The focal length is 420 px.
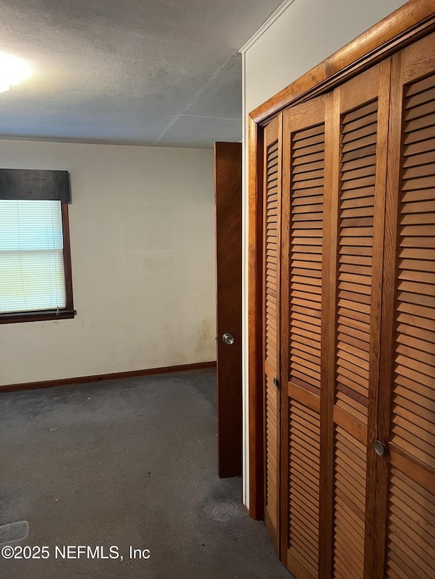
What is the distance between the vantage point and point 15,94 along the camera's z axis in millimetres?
2645

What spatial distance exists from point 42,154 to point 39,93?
1451mm

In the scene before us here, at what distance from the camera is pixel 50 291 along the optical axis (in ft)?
13.7

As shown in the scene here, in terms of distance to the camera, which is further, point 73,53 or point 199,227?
point 199,227

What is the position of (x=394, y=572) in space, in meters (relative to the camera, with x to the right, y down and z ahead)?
(0.51, 0.81, 1.22)

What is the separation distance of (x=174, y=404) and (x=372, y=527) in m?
2.58

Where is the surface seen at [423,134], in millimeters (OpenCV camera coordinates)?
(501, -379, 1034)

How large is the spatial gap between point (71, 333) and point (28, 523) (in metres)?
2.22

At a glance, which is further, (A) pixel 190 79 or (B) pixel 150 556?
(A) pixel 190 79

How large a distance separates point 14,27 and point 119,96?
0.97 m

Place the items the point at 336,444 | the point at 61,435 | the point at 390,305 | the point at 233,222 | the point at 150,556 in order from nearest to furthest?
the point at 390,305 → the point at 336,444 → the point at 150,556 → the point at 233,222 → the point at 61,435

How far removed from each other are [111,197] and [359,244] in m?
3.37

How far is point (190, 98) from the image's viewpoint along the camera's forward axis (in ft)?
9.14

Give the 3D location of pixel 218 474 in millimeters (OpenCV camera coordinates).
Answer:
(6, 1138, 2613)

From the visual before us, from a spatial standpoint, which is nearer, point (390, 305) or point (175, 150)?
point (390, 305)

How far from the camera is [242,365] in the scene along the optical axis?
2373mm

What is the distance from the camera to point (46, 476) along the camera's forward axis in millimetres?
2645

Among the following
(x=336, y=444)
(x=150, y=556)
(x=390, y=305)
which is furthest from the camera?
(x=150, y=556)

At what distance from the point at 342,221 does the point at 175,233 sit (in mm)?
3229

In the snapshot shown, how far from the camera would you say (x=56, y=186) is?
157 inches

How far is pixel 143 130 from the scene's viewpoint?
362cm

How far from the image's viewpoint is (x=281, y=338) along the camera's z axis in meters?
1.77

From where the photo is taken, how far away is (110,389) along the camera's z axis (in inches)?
162
